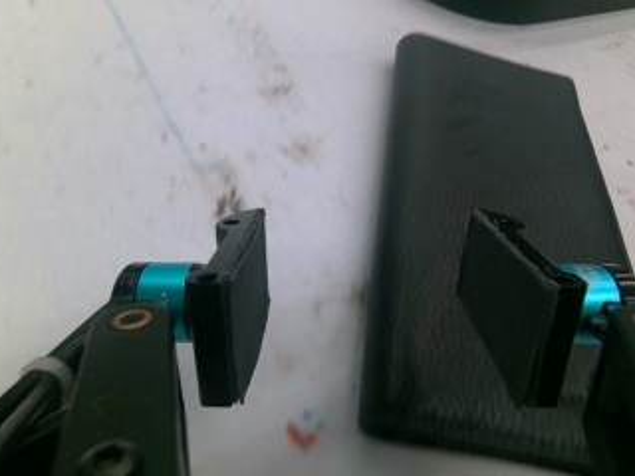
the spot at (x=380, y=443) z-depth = 125 mm.
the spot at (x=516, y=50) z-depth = 263 mm.
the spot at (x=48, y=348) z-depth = 124 mm.
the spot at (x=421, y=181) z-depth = 160 mm.
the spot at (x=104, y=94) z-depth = 182 mm.
